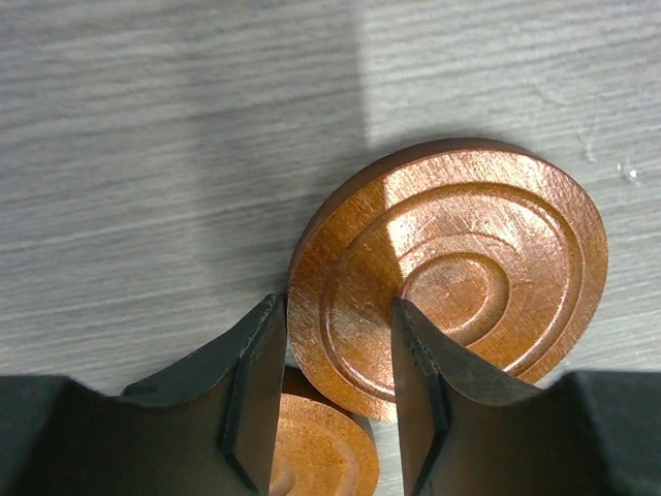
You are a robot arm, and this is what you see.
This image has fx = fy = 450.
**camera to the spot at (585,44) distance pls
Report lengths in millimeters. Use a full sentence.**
From the lens, the spot at (585,44) is about 122 millimeters away.

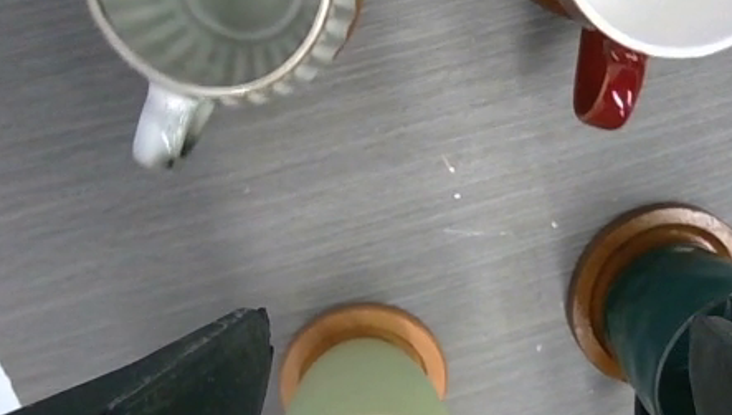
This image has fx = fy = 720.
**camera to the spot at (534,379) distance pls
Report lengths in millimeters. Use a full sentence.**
From the lens, the spot at (534,379) is about 403 millimeters away.

